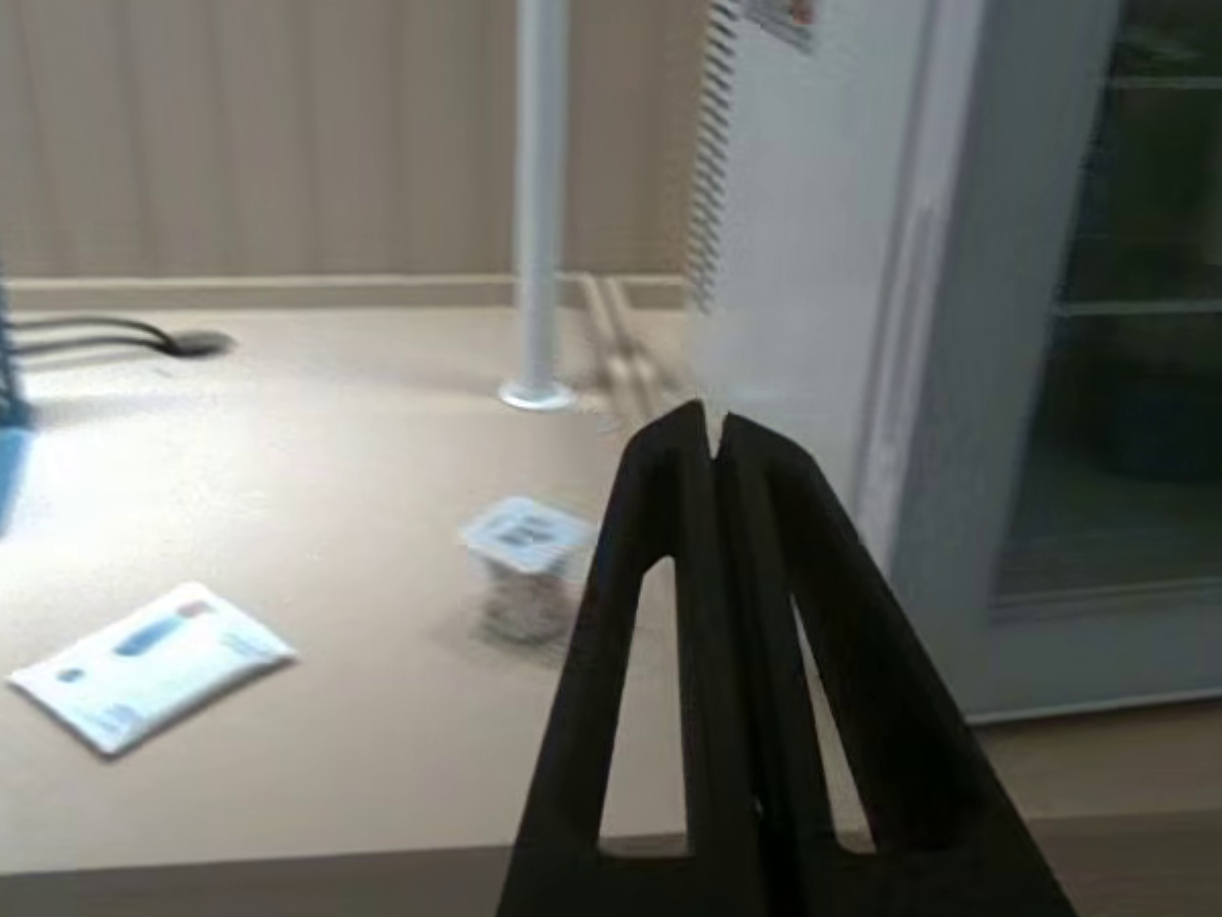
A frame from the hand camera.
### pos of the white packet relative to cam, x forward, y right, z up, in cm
[73.1, -25.3, -9.0]

